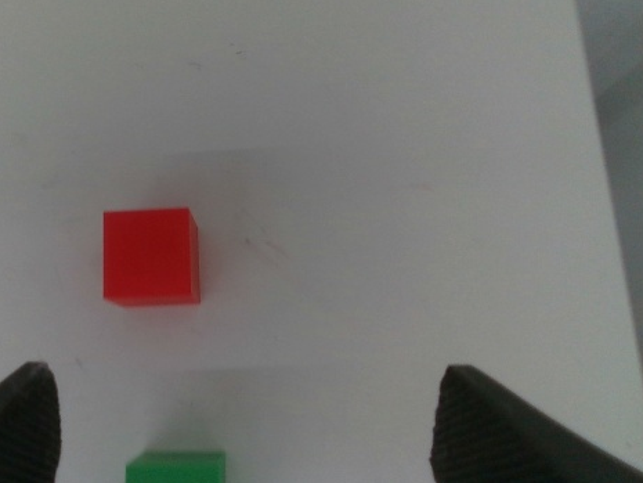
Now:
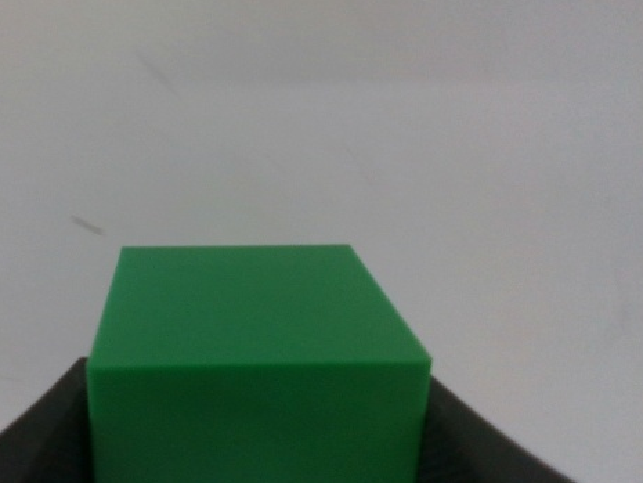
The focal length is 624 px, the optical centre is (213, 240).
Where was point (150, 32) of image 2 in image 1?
[62, 338]
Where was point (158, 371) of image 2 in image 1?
moved
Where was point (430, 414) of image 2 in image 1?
on the gripper
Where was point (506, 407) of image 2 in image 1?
out of view
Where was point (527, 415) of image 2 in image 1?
out of view
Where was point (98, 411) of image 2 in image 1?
on the gripper
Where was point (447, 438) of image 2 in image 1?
on the gripper
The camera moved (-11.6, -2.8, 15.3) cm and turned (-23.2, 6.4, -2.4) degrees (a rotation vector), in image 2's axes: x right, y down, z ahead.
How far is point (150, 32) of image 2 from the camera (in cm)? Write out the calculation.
Same point in image 1: (62, 338)
Lens distortion: small
Corrected for the turn = (62, 338) rotated by (23.2, -6.4, 2.4) degrees = (-18, 71)
Shift in x = -18 - 150 = -168 px
Pixels from centre = -18 - 213 = -231 px
Depth = (focal length × move right - pixels from centre × move ahead) / shift = (624 × (-11.6) - (-231) × 15.3) / (-168) = (-7238.4 - (-3534.3)) / (-168) = -3704.1 / (-168) = 22.0 cm
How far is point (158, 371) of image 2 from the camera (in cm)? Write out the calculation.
Same point in image 1: it moved, so can't triangulate
Depth by eye ≈ 9.4 cm
